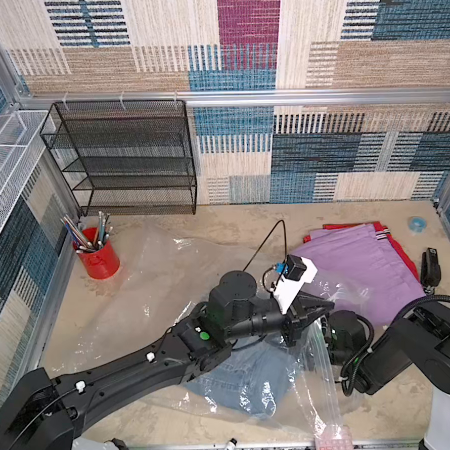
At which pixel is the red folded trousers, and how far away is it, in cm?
(379, 229), 110.0 cm
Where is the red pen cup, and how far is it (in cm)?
(100, 262), 101.5 cm
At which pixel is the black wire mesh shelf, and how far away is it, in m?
(123, 156), 1.118 m
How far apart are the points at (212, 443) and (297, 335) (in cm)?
36.5
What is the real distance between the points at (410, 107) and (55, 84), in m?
0.902
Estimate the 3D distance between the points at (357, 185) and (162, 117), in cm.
62.9
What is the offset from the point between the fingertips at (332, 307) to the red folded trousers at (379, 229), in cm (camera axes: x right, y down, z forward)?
23.2, -15.5, 42.2
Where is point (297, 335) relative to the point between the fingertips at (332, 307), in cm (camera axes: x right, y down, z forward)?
-7.1, 3.8, -5.6
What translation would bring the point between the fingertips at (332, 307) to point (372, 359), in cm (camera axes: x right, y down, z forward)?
7.8, 10.0, 2.2
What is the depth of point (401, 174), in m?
1.185
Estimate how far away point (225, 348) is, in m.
0.584
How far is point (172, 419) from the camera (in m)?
0.833
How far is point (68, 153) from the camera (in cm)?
109.5
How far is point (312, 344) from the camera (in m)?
0.698
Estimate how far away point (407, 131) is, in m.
1.071
